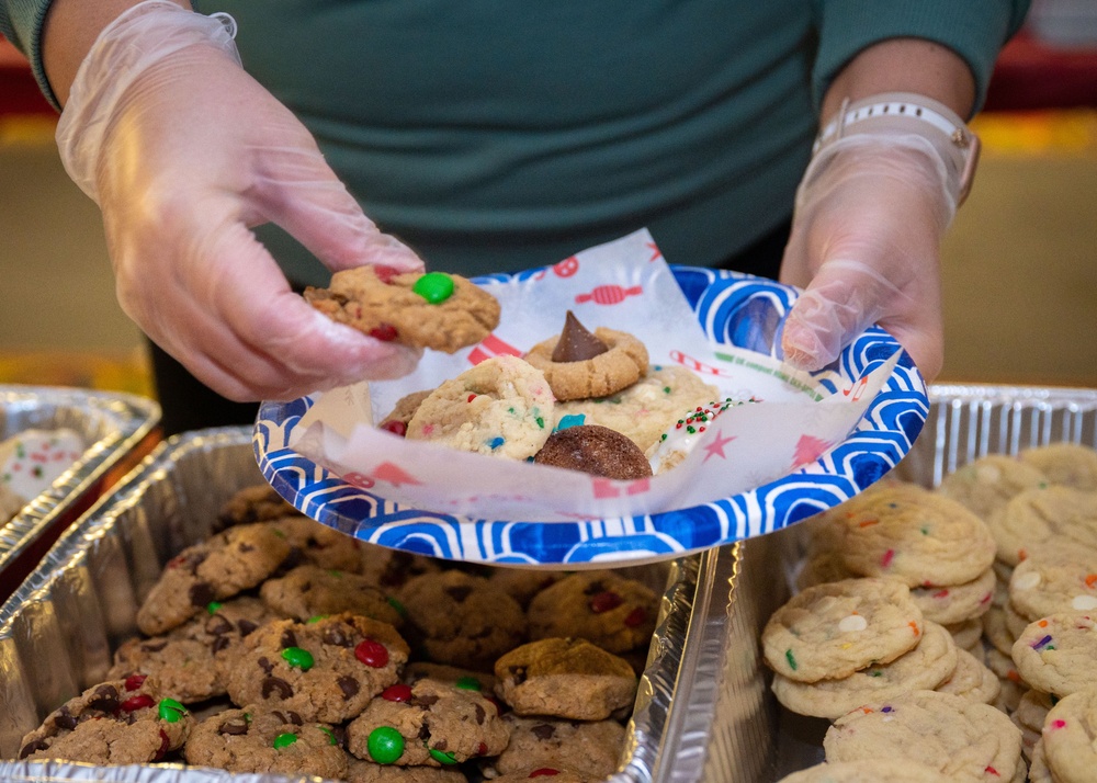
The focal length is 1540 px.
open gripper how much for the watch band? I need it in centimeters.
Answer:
1.7 centimeters
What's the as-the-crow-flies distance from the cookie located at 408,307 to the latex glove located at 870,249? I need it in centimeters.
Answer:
20.8 centimeters
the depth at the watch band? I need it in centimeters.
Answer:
69.9 centimeters
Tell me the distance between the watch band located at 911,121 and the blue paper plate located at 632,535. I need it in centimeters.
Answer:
28.8 centimeters
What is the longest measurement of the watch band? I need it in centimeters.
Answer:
6.7 centimeters
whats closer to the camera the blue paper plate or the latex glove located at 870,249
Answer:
The blue paper plate
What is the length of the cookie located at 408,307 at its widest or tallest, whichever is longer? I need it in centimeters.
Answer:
7.0 centimeters
